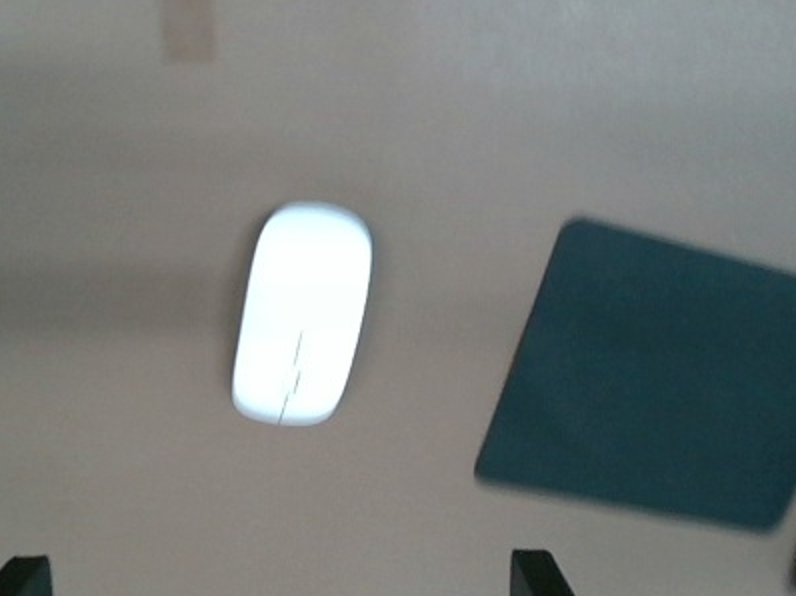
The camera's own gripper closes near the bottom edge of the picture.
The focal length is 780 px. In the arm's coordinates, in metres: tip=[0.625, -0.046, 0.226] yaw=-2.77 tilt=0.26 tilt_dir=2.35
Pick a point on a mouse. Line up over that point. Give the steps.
Mouse: pixel (303, 313)
Going straight down, the gripper lands at: (262, 256)
Offset right in the picture ≈ 0.018 m
Offset up in the picture ≈ -0.030 m
Picture right, in the arm's axes = (cos(yaw), sin(yaw)) = (cos(-2.77), sin(-2.77)) = (-0.932, -0.363)
Picture up, in the arm's axes = (-sin(yaw), cos(yaw)) = (0.363, -0.932)
Move = offset right × picture right + offset up × picture up = 0.018 × (-0.932, -0.363) + (-0.030) × (0.363, -0.932) = (-0.028, 0.021) m
Goal = tip + move = (0.625, -0.046) + (-0.028, 0.021) = (0.597, -0.025) m
Length of the move = √((-0.028)² + 0.021²) = 0.035 m
Lined up before the move (within 0.02 m)? 0.035 ≥ 0.02, so no
